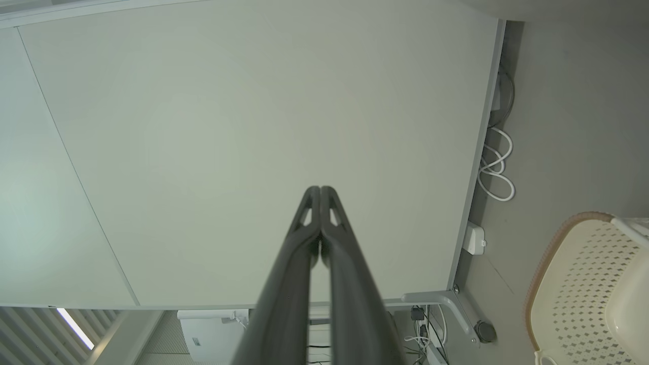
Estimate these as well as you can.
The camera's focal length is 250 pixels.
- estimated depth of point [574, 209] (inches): 19
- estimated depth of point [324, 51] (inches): 23
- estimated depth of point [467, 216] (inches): 30
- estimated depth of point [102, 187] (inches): 28
